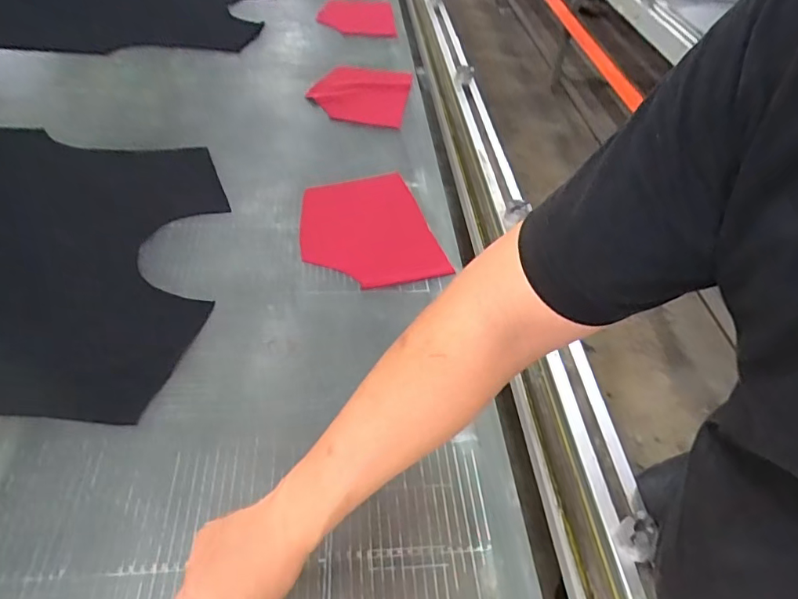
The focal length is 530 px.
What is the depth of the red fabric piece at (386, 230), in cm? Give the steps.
Endpoints: (301, 257), (448, 258)
Physical size ≈ 23.4 cm
Size in pixels = √((448 − 301)² + (258 − 257)²) = 147 px
Distance from the camera = focal length × physical size ÷ size in pixels = 530 × 23.4 ÷ 147 = 84.4 cm
